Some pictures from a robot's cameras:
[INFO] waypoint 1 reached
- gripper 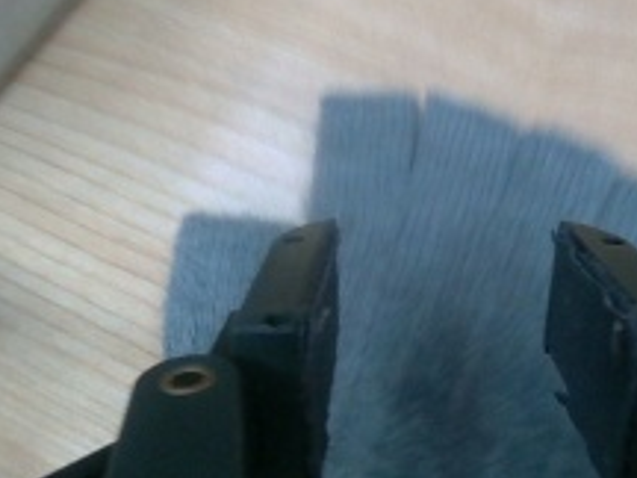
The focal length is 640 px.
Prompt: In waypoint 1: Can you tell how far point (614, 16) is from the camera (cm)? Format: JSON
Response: {"value_cm": 16.9}

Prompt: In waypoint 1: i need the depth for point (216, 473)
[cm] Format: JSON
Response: {"value_cm": 5.6}

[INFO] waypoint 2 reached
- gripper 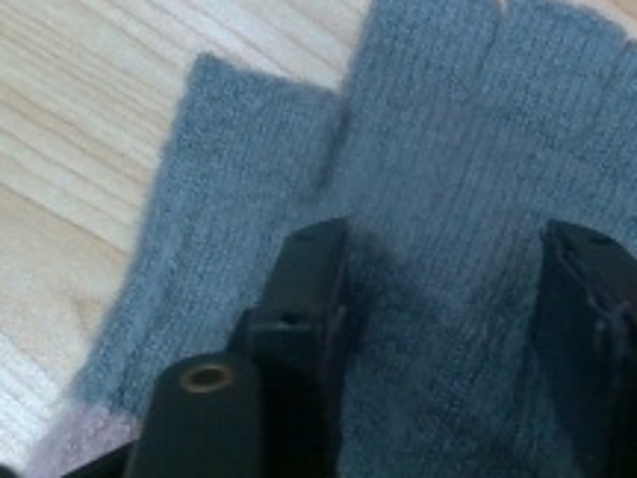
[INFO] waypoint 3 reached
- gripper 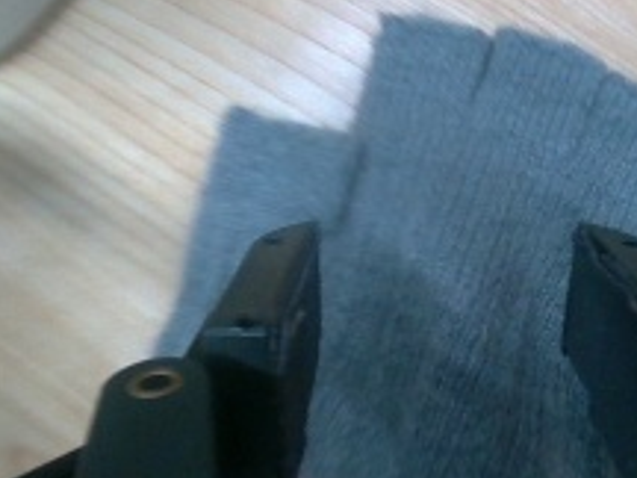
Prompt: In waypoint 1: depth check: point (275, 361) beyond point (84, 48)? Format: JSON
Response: {"value": false}

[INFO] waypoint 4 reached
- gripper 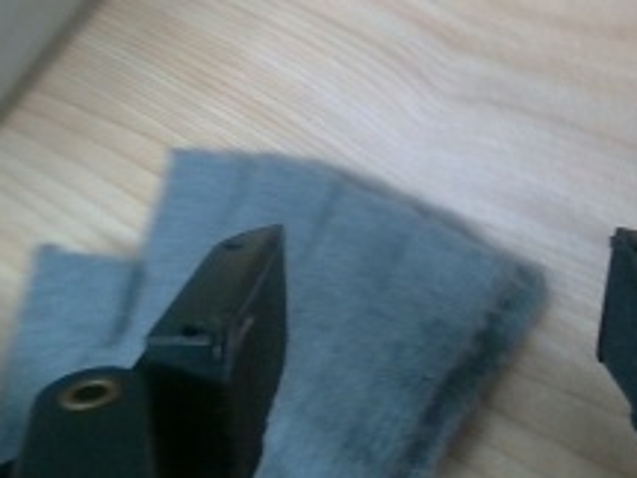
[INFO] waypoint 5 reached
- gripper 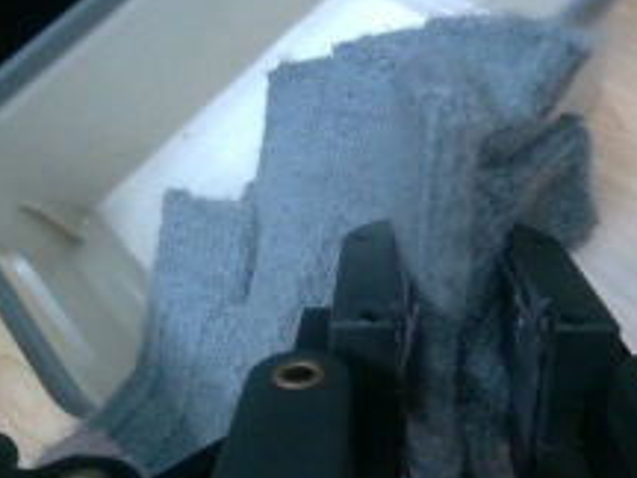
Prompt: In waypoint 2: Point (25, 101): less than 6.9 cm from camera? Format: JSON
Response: {"value": false}

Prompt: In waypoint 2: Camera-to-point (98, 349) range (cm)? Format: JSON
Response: {"value_cm": 11.9}

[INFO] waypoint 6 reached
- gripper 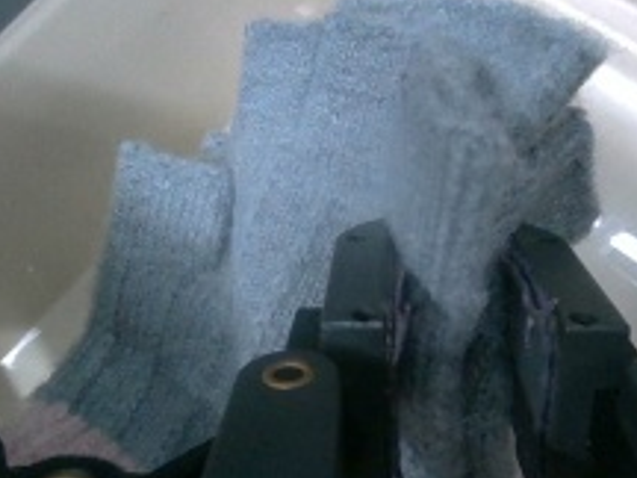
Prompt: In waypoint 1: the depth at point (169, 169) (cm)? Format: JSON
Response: {"value_cm": 17.2}

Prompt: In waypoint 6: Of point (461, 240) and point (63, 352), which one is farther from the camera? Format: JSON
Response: {"value": "point (63, 352)"}

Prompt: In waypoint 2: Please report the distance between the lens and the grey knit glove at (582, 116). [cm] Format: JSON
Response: {"value_cm": 11.7}

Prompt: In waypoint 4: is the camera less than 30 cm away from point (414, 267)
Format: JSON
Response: {"value": true}

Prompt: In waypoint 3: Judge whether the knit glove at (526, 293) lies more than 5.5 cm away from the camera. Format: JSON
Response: {"value": true}

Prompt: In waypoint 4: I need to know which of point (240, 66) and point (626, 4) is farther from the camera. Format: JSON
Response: {"value": "point (240, 66)"}

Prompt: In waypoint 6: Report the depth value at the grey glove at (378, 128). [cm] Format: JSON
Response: {"value_cm": 11.8}

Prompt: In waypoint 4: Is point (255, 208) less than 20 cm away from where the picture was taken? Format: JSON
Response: {"value": true}

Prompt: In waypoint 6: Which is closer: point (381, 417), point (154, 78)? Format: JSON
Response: {"value": "point (381, 417)"}

